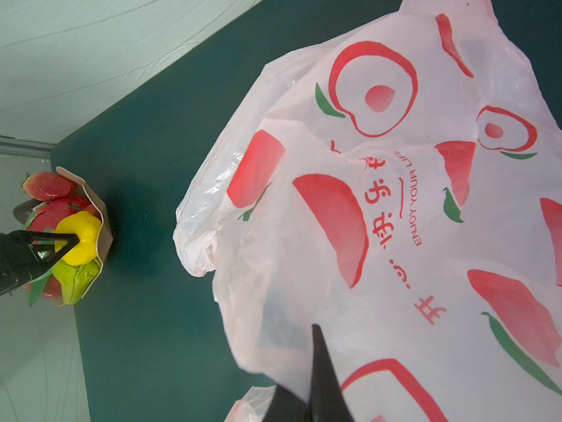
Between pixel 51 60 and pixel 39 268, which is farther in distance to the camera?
pixel 51 60

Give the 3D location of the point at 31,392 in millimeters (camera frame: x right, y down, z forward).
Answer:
(-547, 374, 590)

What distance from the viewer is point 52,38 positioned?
0.387m

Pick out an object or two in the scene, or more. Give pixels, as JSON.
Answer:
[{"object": "plastic bag", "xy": [433, 219]}]

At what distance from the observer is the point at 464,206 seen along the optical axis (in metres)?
0.186

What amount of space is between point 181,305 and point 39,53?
45.1cm

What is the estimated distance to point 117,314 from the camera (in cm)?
56.9

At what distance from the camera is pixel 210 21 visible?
15.95 inches

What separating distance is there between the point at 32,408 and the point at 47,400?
0.022m

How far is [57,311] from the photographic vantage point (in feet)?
2.120

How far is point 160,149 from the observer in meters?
0.482

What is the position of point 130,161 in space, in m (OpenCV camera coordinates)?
(-0.315, -0.099, 0.530)

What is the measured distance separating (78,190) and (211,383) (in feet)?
1.457

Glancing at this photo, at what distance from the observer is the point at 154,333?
0.508 m

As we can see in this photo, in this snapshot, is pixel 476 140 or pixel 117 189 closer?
pixel 476 140

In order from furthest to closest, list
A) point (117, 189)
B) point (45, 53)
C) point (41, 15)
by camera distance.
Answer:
point (117, 189)
point (45, 53)
point (41, 15)

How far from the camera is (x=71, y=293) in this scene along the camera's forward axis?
1.617 feet

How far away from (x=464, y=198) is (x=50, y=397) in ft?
2.963
